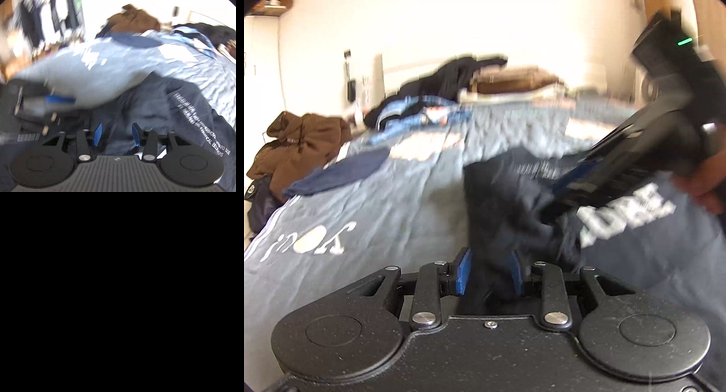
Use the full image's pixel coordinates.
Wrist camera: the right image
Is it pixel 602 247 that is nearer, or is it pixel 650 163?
pixel 650 163

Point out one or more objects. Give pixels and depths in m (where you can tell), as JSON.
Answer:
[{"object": "dark T-shirt", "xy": [500, 211]}, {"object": "brown hoodie", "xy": [298, 142]}, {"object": "flat navy garment", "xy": [341, 172], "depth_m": 0.464}]

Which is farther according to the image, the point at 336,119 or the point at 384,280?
the point at 336,119

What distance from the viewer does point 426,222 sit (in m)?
0.301

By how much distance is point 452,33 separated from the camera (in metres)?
1.301

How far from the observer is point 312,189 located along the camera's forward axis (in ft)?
1.363

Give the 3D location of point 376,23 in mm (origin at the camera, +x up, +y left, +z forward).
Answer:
(1350, 881, 1177)

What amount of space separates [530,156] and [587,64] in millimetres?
1618

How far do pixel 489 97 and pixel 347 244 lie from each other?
1.061 metres

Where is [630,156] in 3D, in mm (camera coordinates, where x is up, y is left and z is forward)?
(25, -83, 114)

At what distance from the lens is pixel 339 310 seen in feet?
0.176

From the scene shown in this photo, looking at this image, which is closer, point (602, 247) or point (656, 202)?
point (602, 247)

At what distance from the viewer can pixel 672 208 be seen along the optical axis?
283 millimetres

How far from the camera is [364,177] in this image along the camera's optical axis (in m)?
0.443

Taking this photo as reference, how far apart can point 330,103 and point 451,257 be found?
6.452 ft

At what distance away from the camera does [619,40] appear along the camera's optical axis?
137.6cm

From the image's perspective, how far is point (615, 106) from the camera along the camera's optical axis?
1.107 meters
